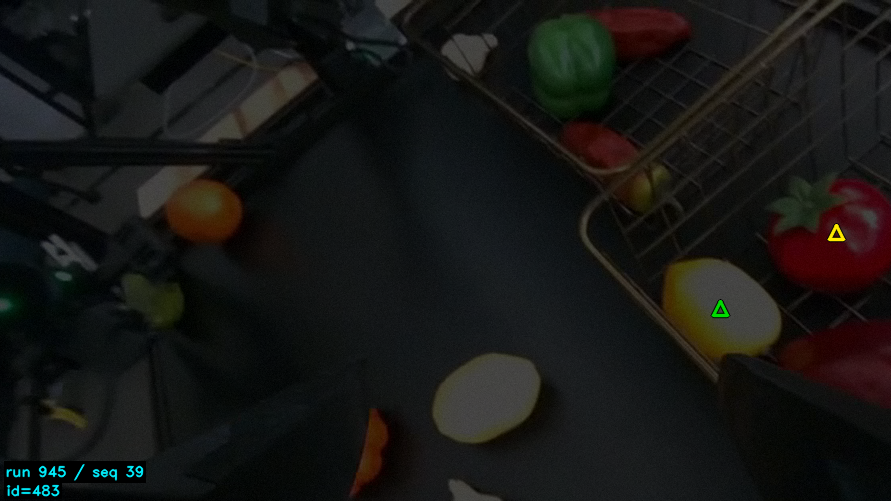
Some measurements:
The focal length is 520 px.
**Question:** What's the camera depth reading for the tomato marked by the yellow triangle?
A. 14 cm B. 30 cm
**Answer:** B

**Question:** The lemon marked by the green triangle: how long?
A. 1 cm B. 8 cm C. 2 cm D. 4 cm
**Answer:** B

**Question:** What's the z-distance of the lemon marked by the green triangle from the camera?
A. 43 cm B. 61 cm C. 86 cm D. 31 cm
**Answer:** D

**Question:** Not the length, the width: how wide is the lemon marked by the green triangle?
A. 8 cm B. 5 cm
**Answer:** B

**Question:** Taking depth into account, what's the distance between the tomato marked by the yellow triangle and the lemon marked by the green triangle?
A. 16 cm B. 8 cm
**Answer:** B

